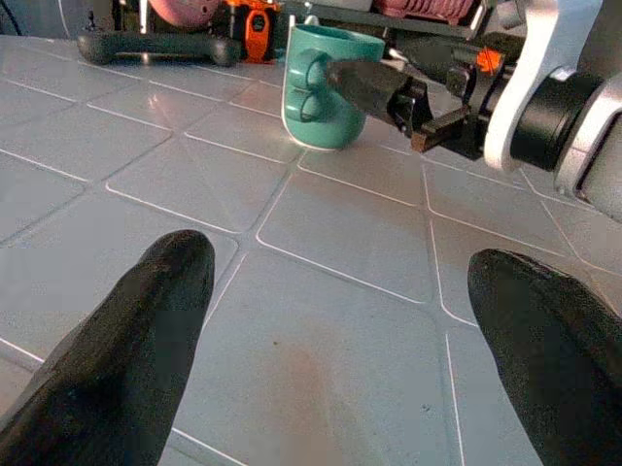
- camera-to-point column 554, row 125 minus camera-to-point column 12, row 303?
- Roughly 2.5 cm farther from the camera.
- Looking at this photo, would you say point column 229, row 226 is nearer to the camera than point column 201, row 55?
- yes
- 10 cm — is point column 505, row 72 closer than that to the camera?
- no
- Find the difference in distance from the camera, point column 226, row 304 versus point column 551, row 321.
- The gap is 10.9 cm.
